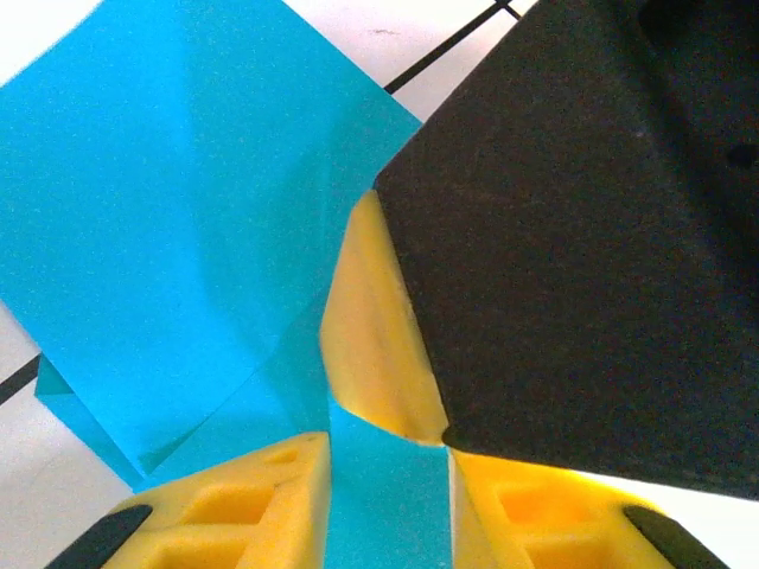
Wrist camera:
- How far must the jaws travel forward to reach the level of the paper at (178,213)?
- Roughly 5.6 centimeters.
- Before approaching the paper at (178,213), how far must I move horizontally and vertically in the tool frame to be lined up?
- It's 5.7 centimeters left and 3.3 centimeters up.
